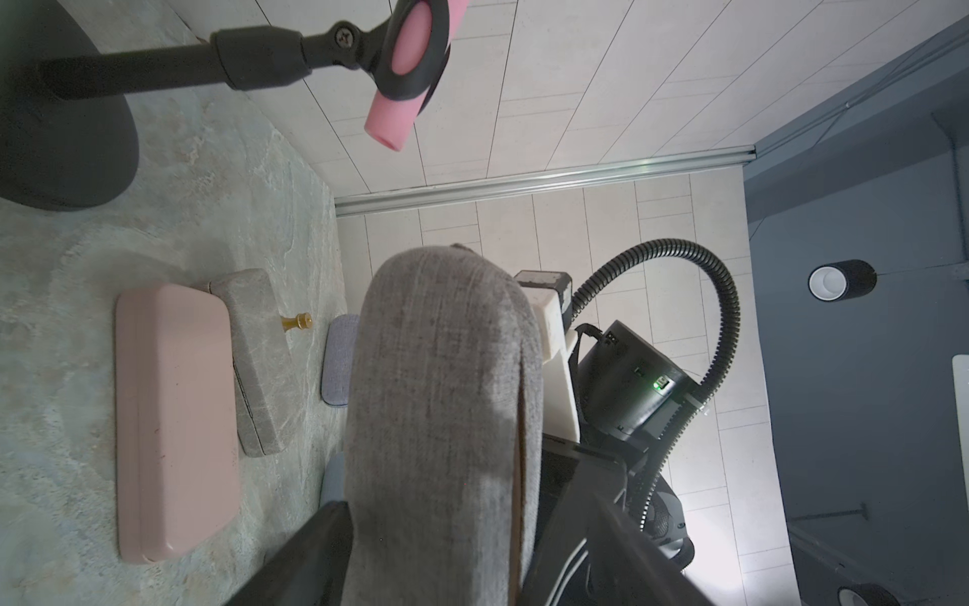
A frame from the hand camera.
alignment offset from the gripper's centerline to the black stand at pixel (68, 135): 8.4 inches left, 3.5 inches up
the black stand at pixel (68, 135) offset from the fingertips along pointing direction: 5.5 inches
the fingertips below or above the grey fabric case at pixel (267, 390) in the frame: below
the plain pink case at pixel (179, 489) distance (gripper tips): 8.3 inches
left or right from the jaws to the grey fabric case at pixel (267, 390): left
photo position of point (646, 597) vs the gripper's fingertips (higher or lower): lower
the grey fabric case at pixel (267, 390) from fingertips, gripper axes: 7.0 inches left, 3.9 inches down, 6.9 inches forward
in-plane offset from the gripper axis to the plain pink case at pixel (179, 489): 6.9 inches left, 3.5 inches down
